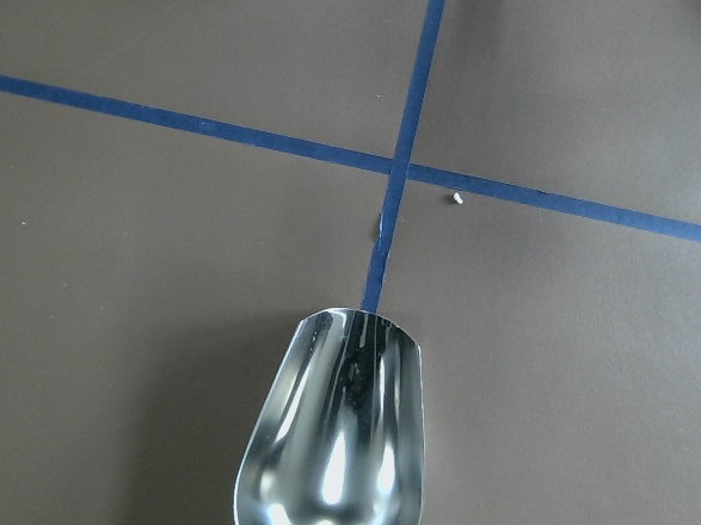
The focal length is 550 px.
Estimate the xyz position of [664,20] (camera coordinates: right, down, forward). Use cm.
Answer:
(19.7, -15.2, 34.4)

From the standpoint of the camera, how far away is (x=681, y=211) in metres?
0.336

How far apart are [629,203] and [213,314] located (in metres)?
0.262

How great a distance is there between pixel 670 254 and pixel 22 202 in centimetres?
39.5

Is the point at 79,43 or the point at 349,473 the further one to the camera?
the point at 79,43

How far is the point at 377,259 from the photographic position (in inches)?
13.14

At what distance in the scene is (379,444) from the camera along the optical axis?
1.002 feet

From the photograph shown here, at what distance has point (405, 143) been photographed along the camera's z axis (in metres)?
0.338

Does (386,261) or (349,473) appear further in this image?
(386,261)

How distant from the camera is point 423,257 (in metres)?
0.334

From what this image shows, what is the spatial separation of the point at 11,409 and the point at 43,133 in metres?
0.168

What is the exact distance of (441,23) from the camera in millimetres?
344

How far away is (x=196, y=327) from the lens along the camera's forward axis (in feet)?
1.087

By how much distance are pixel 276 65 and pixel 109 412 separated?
0.763 feet

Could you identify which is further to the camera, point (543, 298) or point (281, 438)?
point (543, 298)

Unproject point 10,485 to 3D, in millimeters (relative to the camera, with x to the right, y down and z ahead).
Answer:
(-200, 131, 325)

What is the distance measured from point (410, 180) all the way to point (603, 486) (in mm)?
215

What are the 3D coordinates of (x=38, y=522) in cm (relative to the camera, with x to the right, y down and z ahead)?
(-18.2, 15.2, 32.3)

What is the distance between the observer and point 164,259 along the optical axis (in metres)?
0.334

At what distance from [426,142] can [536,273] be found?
104 millimetres

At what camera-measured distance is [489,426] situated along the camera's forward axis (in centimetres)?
32.7
